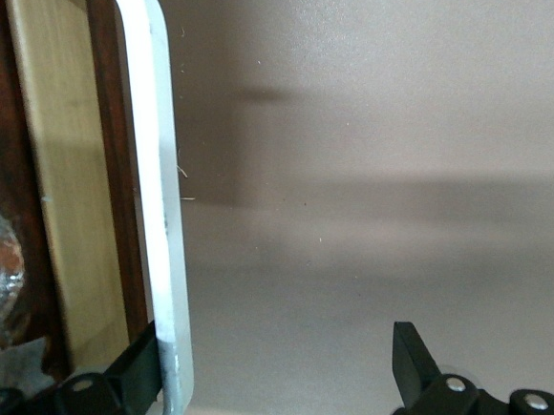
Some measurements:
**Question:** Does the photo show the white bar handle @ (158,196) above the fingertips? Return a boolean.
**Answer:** True

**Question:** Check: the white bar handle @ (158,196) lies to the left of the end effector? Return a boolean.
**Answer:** True

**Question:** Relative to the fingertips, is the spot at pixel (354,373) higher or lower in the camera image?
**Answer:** Lower

